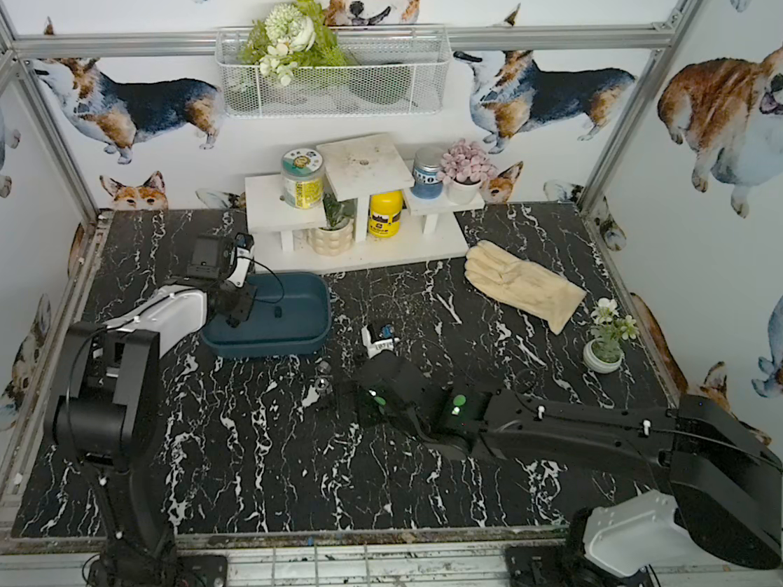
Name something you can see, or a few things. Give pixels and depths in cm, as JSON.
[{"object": "teal plastic storage box", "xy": [290, 314], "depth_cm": 105.4}, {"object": "yellow can", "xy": [386, 208], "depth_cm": 109.5}, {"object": "beige work glove", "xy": [538, 292], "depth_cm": 108.4}, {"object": "woven pot green plant", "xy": [335, 238], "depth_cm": 108.1}, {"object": "pink flower pot", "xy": [463, 169], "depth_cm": 94.6}, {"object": "white tiered display shelf", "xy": [370, 210], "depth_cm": 109.9}]
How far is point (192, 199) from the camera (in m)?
1.26
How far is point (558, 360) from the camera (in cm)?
98.3
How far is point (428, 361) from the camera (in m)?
0.98
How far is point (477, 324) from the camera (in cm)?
104.1
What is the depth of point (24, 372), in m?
0.99
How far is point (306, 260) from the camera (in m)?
1.13
